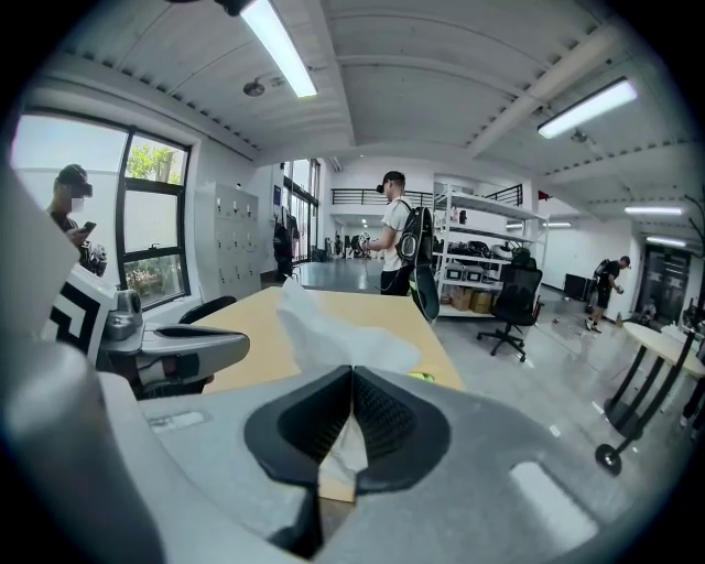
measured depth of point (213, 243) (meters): 1.58
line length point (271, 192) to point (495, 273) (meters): 5.91
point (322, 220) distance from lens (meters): 5.59
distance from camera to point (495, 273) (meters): 3.75
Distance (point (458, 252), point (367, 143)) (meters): 2.17
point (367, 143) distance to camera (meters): 2.16
